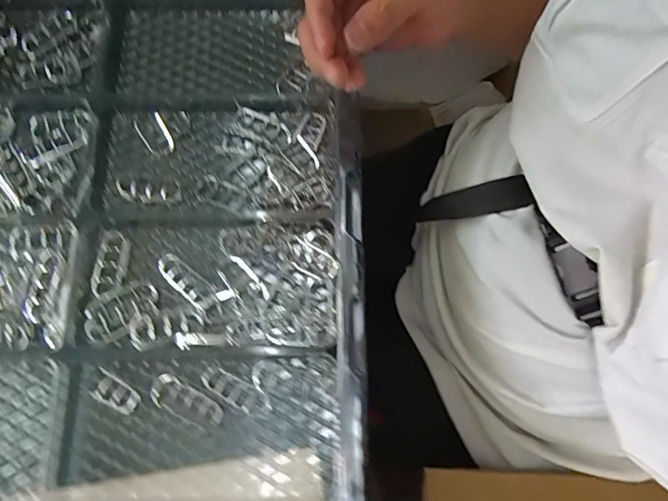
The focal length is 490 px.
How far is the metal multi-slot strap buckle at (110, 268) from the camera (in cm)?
38.2
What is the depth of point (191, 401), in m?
0.35
